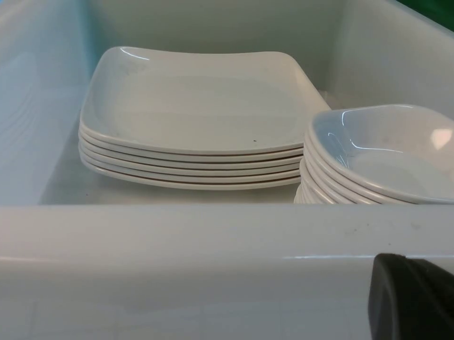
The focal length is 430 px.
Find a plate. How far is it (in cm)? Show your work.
Location: (176, 103)
Edge pixels: (85, 98), (328, 106)
Apparent size = √((328 - 85)² + (106 - 98)²) = 243 px
Actual size ≈ 23.5 cm
Depth = focal length × actual size / apparent size = 430 × 23.5 / 243 = 41.6 cm
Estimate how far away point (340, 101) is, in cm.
58.8
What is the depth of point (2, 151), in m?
0.305
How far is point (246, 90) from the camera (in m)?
0.486
